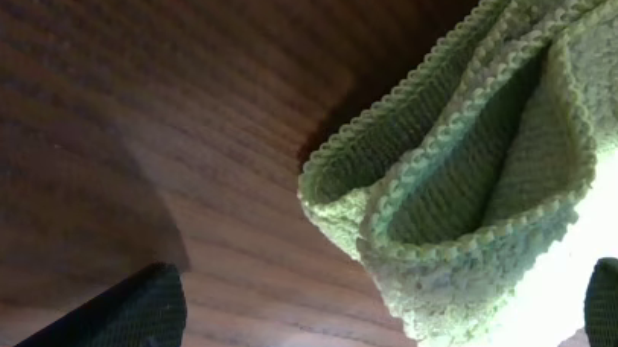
Tell me if the tool tip is pointed at the green cloth @ (x=542, y=159) with no more than 21 mm of miss. Reply YES or NO.
NO
How far is the green cloth @ (x=542, y=159) from where the picture was taken?
approximately 84 mm
